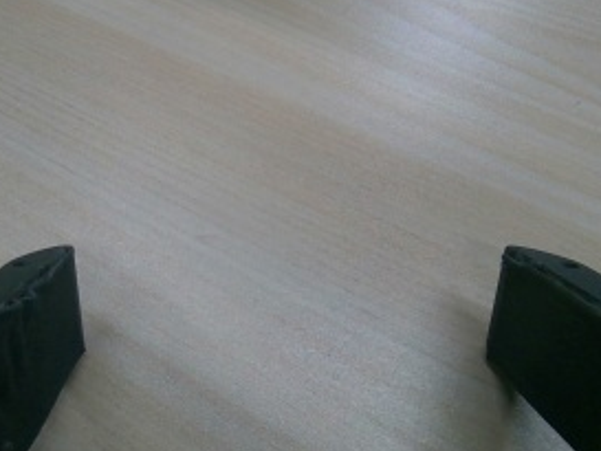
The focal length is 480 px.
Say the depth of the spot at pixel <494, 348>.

10.4 cm

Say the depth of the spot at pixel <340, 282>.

11.3 cm

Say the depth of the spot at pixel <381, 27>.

15.7 cm

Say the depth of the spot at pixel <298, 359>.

10.3 cm

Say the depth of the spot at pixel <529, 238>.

12.5 cm

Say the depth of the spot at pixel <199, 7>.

15.4 cm

